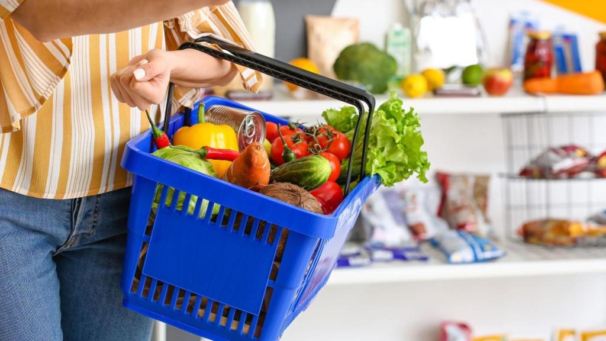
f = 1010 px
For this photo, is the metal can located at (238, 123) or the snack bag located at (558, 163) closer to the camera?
I'd say the metal can.

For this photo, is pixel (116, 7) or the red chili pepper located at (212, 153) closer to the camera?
I'd say pixel (116, 7).

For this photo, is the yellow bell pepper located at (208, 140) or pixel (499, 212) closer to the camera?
I'd say the yellow bell pepper located at (208, 140).

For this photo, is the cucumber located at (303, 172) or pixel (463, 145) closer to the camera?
I'd say the cucumber located at (303, 172).

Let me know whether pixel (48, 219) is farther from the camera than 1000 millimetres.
Yes

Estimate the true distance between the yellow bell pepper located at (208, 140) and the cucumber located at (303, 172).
About 16.5 centimetres.

